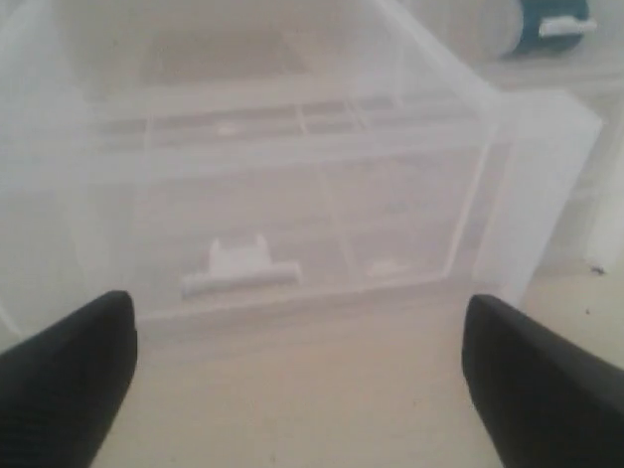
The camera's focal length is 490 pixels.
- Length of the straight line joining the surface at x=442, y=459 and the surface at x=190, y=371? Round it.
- Around 6 in, point to point.
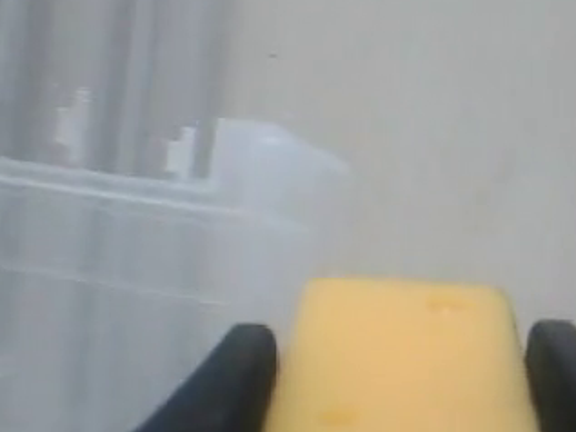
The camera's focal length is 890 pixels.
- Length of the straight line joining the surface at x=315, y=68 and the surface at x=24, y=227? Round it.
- Around 7 in, point to point.
